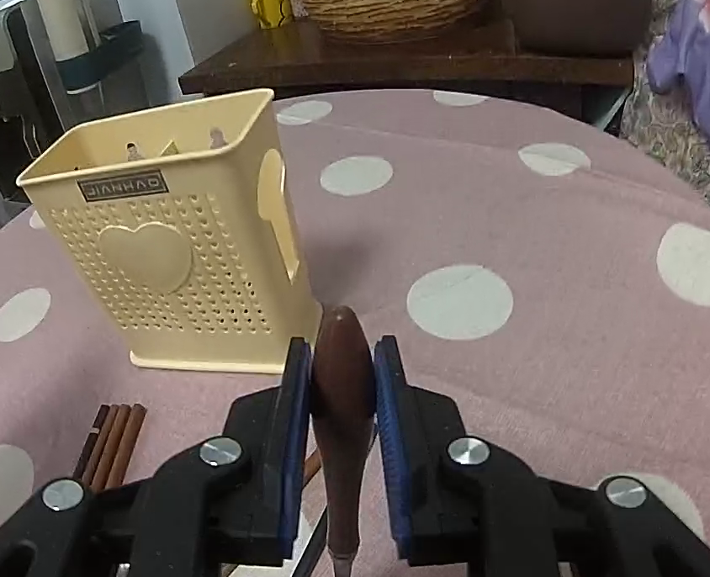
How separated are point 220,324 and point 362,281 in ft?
0.38

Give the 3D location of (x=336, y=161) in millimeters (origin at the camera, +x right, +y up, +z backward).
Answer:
(-19, 127, -510)

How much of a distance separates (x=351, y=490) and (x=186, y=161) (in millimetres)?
159

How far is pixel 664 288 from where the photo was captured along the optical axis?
305mm

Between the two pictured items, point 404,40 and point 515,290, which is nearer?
point 515,290

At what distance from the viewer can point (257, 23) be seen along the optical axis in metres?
1.08

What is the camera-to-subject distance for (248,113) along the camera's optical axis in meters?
0.27

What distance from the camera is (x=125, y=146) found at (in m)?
0.29

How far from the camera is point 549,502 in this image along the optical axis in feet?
0.22

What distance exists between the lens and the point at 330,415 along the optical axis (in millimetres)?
110

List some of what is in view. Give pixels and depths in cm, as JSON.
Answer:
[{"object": "spoon", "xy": [341, 520], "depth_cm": 13.5}]

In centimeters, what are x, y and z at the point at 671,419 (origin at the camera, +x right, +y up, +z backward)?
(17.1, -7.6, -23.8)

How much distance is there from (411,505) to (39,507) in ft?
0.18

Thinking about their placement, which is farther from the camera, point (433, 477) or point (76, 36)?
point (76, 36)

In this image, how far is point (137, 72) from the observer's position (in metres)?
0.98

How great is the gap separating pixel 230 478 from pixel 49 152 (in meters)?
0.27

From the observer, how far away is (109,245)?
0.26 metres

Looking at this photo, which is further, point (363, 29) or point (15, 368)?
point (363, 29)
